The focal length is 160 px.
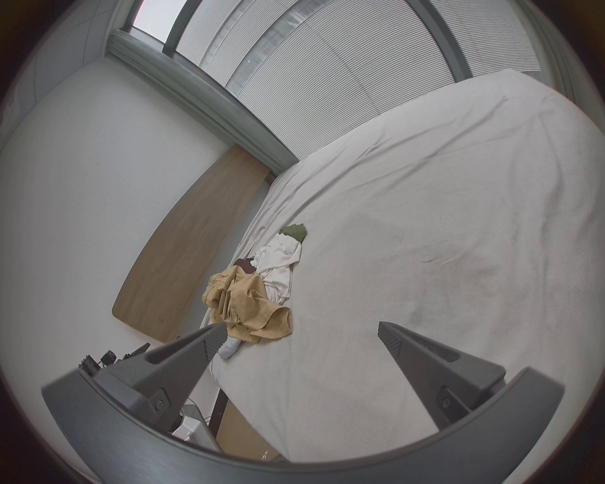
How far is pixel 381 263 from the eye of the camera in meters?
0.32

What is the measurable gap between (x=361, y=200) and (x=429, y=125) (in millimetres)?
413

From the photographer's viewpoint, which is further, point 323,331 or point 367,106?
point 367,106

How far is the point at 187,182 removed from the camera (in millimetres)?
953

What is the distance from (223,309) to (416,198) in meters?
0.63

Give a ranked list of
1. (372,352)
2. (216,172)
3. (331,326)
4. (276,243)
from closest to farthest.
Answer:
1. (372,352)
2. (331,326)
3. (276,243)
4. (216,172)

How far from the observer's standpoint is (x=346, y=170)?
0.62 metres

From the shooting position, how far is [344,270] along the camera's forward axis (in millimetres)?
374

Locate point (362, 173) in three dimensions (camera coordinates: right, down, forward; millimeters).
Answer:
(217, -247, 535)

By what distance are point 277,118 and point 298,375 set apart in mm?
1488

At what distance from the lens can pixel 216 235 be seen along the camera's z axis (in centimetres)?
98.1

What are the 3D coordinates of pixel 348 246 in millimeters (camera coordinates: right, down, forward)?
(118, 10, 406)

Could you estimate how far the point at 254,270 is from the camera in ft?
2.03

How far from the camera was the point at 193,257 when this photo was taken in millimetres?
861

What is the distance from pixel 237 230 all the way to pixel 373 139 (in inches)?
39.87

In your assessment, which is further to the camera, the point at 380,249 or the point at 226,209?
the point at 226,209

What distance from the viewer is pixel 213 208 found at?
1.00m

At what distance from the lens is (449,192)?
27.0 cm

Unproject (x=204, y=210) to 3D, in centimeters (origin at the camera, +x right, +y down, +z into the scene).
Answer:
(-63.2, -21.4, 96.0)

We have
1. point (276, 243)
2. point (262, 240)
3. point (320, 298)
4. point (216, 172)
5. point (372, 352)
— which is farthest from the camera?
point (216, 172)

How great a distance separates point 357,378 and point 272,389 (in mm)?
216

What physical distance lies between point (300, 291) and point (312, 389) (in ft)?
0.79

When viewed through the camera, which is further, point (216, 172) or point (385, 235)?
point (216, 172)
